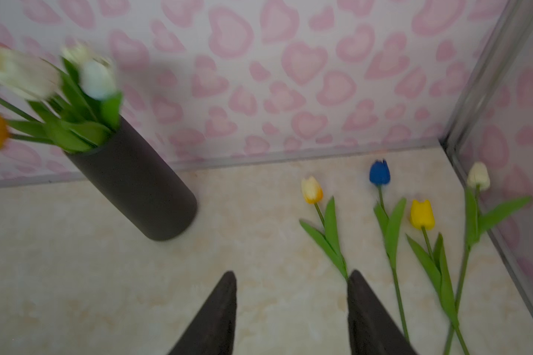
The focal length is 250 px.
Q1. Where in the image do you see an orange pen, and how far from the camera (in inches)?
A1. no orange pen in this image

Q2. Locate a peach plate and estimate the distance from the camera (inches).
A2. no peach plate in this image

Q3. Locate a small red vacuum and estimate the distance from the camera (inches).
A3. not visible

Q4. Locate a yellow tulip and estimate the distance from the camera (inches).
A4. 422,214, 15.2 in

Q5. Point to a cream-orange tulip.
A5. 312,190

